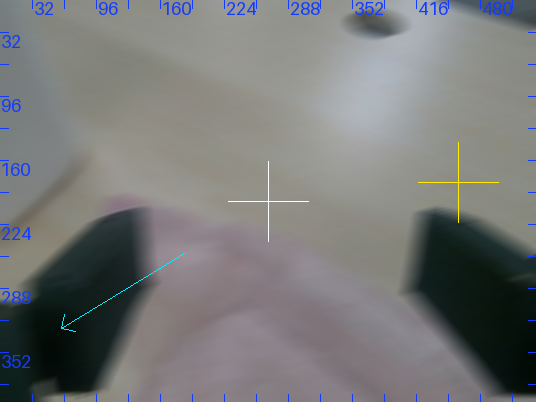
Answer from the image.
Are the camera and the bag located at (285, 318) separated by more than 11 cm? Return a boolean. True
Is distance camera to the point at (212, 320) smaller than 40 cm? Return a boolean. True
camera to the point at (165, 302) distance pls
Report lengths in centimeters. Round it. About 19 cm.
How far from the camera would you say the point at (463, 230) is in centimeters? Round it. About 9 cm.
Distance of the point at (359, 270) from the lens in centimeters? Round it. About 22 cm.
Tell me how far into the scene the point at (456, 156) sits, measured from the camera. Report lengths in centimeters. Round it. About 27 cm.
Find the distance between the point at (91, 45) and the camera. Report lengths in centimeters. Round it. About 31 cm.
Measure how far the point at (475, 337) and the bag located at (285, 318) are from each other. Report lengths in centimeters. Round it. About 12 cm.
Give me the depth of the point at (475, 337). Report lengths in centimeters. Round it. About 8 cm.
